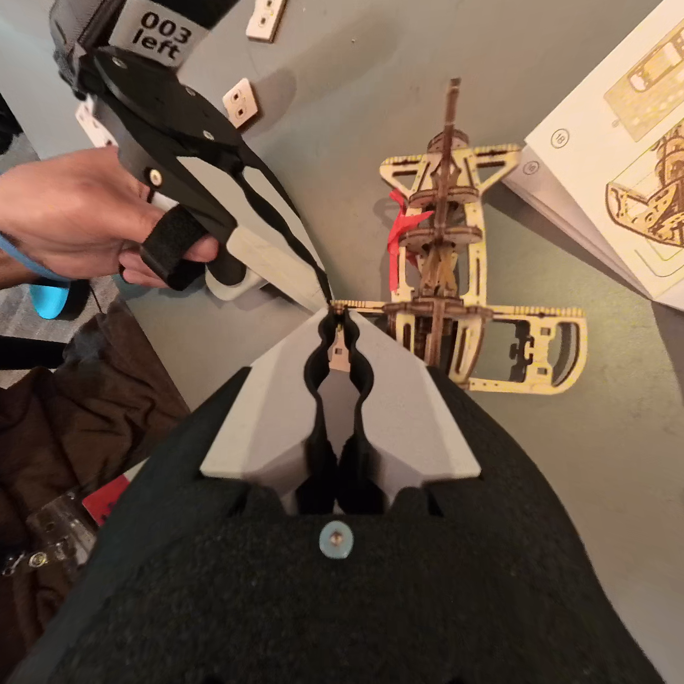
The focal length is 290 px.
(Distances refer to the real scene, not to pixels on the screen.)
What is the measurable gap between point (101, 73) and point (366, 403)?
177mm

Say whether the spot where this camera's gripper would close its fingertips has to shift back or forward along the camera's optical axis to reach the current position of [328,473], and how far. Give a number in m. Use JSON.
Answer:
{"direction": "forward", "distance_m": 0.033}

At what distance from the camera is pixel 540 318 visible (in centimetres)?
13.1

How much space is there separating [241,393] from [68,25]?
19.0 centimetres

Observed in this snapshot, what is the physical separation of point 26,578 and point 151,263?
24.6 cm

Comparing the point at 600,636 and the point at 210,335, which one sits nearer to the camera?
the point at 600,636

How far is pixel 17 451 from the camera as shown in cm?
24.3

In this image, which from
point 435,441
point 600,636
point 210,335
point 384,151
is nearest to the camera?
point 600,636

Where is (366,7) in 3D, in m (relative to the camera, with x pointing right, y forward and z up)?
(0.015, 0.173, 0.202)

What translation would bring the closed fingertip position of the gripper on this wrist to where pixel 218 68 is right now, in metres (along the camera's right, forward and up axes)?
(-0.094, 0.066, 0.193)

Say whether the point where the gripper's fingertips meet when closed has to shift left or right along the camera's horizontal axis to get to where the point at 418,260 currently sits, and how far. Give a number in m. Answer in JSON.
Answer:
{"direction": "right", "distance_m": 0.037}

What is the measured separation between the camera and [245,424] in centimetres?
7.5

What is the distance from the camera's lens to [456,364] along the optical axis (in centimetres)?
12.6

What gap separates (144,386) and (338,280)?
0.825 ft

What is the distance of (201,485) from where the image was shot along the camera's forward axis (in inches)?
2.44

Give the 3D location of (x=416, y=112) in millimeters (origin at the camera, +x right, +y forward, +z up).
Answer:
(43, 163, 130)

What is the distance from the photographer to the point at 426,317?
127mm

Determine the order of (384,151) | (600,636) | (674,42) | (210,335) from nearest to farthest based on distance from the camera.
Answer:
(600,636)
(674,42)
(384,151)
(210,335)

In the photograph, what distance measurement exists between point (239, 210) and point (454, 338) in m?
0.119

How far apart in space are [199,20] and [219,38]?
111mm

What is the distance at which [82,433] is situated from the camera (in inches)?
10.53

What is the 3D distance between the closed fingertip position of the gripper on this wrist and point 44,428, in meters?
0.305

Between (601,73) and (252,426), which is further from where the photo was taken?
(601,73)

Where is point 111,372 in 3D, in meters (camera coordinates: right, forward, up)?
(-0.251, 0.313, -0.033)

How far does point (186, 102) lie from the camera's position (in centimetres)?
15.5

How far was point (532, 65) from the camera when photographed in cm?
14.1

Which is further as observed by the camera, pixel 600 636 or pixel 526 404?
pixel 526 404
